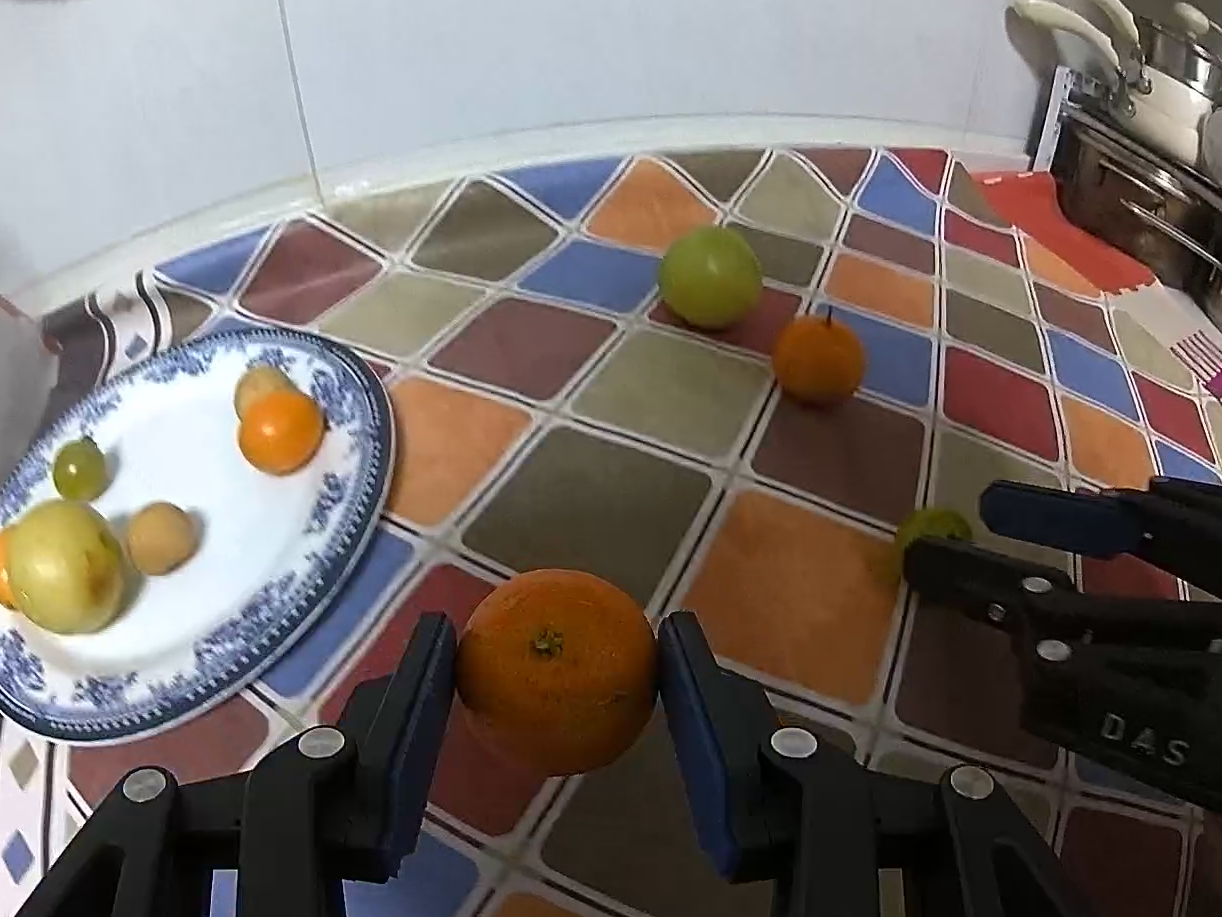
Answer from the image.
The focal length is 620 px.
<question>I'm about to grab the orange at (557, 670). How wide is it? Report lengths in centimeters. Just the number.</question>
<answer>4.1</answer>
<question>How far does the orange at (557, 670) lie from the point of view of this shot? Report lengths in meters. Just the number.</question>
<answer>0.107</answer>
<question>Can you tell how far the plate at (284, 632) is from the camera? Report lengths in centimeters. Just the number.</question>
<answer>16.9</answer>
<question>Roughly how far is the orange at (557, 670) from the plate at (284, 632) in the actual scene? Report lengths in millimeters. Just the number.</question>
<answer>104</answer>
